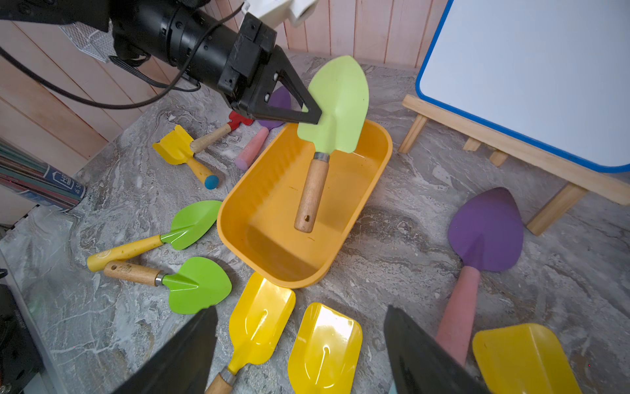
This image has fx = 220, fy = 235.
the light-green shovel at <335, 102> depth	25.3 cm.
the yellow-orange storage box at <259, 181> depth estimate	33.6 cm.
depth reading for the surface at <469, 201>	29.2 cm.
